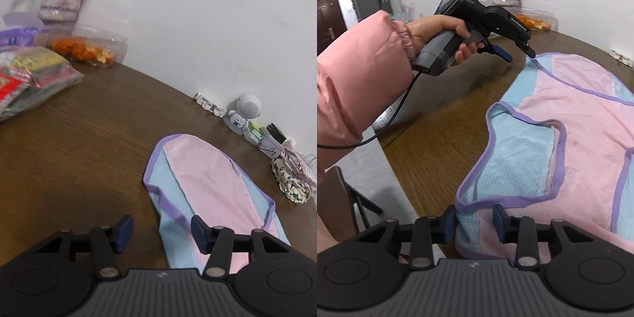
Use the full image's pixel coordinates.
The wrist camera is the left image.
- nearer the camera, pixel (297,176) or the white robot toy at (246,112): Pixel (297,176)
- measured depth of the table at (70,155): 19.7 centimetres
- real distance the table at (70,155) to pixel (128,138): 9.7 centimetres
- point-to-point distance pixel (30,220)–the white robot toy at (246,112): 57.1 centimetres
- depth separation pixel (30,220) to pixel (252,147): 39.4 centimetres
